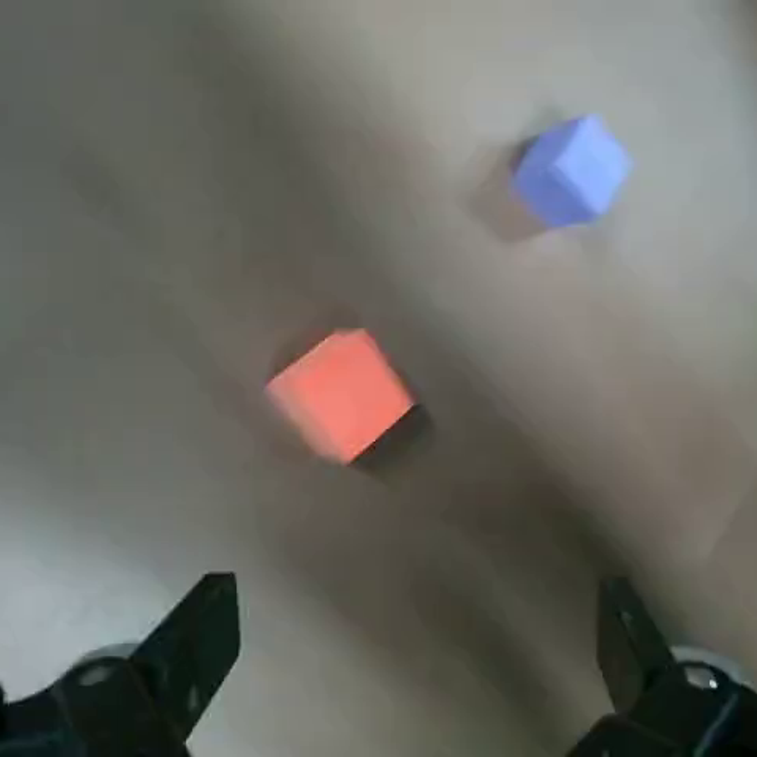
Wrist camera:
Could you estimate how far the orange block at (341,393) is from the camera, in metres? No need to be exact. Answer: About 0.38 metres from the camera.
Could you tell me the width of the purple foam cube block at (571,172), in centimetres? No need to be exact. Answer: About 8 centimetres, judging by the image.
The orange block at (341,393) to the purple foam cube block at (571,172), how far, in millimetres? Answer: Somewhere around 248 millimetres.
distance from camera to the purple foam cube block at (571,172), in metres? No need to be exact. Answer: Estimated at 0.47 metres.
